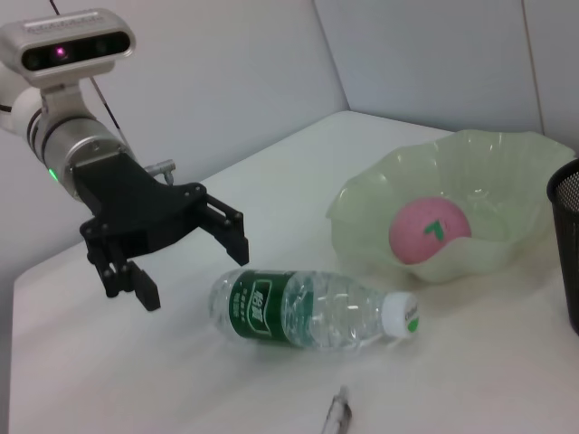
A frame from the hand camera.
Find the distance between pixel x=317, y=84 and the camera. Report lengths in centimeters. Around 94.7 centimeters
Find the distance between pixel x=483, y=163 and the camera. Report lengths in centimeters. Around 54.9 centimeters
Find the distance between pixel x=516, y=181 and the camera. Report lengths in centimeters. Around 52.2 centimeters
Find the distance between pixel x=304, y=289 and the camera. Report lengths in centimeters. Around 42.5 centimeters
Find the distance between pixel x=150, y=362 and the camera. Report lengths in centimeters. Around 51.2 centimeters
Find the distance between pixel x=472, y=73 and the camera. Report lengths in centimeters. Around 66.4 centimeters
